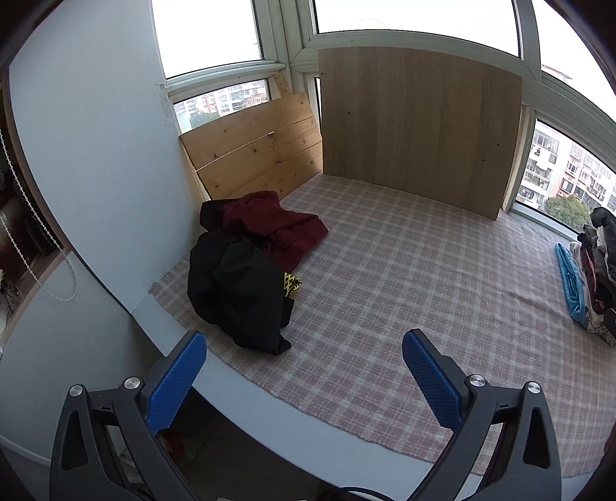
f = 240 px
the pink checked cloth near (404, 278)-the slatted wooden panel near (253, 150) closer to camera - the pink checked cloth
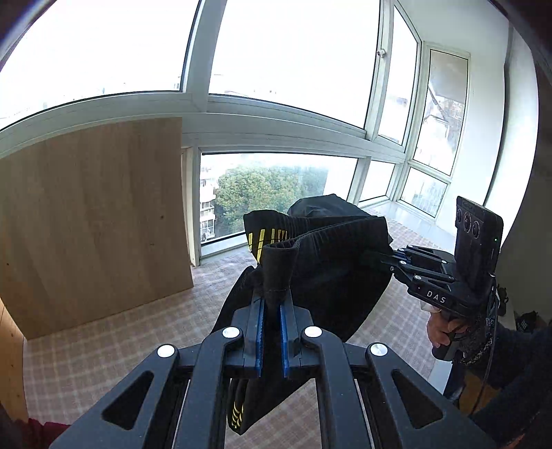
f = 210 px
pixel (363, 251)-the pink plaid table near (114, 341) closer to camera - pixel (363, 251)
